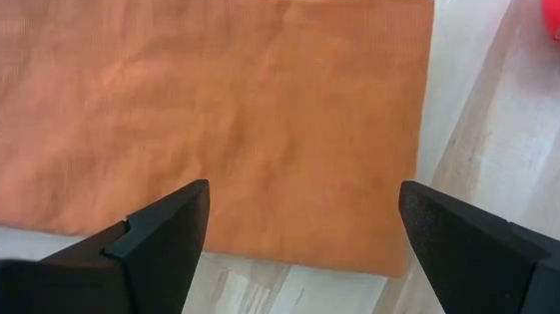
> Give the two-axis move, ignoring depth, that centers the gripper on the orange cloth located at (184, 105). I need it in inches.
2.1 to the left / 0.7 up
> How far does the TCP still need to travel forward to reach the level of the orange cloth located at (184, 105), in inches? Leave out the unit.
2.0
